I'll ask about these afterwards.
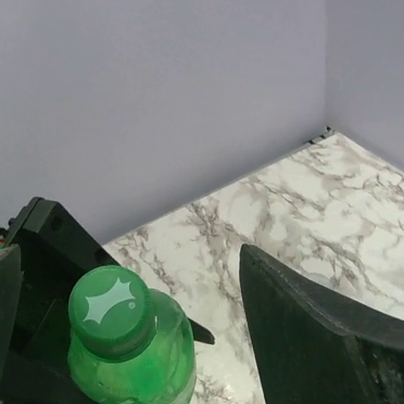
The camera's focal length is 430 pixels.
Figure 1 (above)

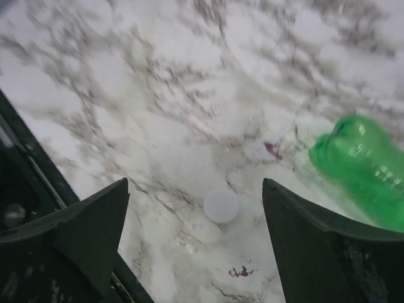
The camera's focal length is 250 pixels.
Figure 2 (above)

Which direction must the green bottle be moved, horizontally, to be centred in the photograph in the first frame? right
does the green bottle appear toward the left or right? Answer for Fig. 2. right
